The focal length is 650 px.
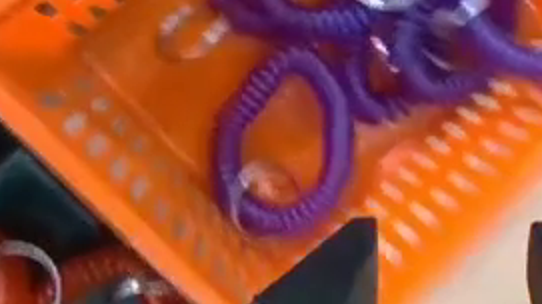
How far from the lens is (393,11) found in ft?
0.59

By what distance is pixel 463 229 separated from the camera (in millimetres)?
165

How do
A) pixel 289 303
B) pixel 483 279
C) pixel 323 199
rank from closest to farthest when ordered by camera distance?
1. pixel 289 303
2. pixel 323 199
3. pixel 483 279

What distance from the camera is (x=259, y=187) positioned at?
0.667ft

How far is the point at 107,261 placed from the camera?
0.19 metres

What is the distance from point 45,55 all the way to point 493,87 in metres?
0.12

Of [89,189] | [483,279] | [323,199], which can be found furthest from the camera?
[483,279]

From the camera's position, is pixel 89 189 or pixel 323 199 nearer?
pixel 89 189

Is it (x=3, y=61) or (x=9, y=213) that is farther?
(x=9, y=213)

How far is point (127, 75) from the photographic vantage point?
196 mm

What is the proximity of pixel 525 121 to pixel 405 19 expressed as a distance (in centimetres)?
4.5

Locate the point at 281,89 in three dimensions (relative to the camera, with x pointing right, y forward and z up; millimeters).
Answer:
(4, 201, 19)

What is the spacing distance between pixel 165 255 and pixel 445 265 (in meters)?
0.07

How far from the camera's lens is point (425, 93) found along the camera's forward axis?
0.603 feet

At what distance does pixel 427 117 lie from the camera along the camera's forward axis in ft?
0.67

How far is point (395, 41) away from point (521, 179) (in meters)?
0.05

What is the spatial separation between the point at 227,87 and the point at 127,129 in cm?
3.1

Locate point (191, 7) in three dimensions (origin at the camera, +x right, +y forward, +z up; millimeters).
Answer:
(-22, 195, 42)

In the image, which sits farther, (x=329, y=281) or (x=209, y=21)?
(x=209, y=21)

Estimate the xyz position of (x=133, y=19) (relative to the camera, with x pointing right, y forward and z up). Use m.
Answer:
(-0.038, 0.194, 0.038)

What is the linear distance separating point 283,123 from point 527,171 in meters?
0.08

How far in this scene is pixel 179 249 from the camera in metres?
0.15

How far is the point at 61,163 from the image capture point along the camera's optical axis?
0.14 m
